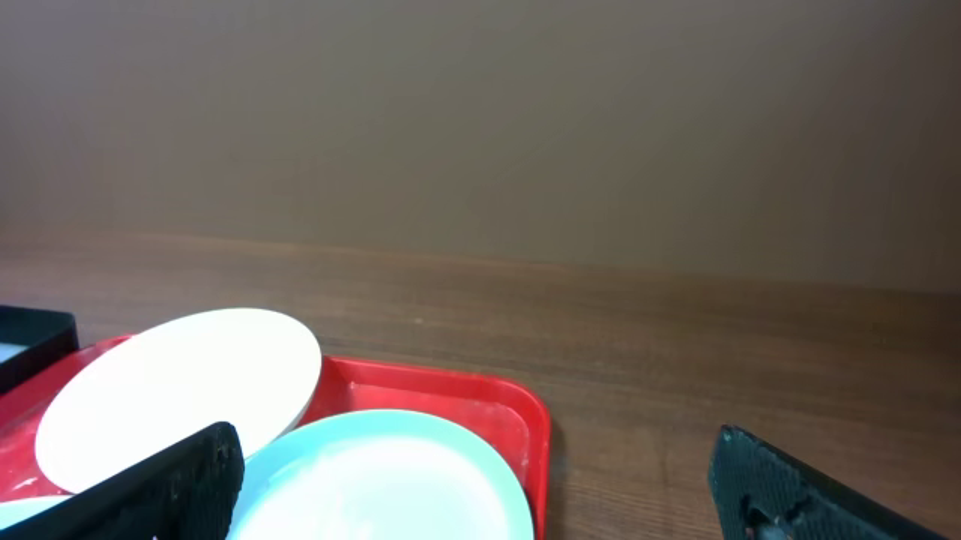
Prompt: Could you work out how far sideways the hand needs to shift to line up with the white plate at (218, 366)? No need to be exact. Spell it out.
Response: left by two hundred seventeen millimetres

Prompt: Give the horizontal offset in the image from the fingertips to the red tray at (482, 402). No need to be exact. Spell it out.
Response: right by four millimetres

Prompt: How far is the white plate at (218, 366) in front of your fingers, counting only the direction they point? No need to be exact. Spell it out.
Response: two hundred sixty-one millimetres

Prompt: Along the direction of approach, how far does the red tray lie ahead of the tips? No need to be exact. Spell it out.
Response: two hundred thirty-one millimetres

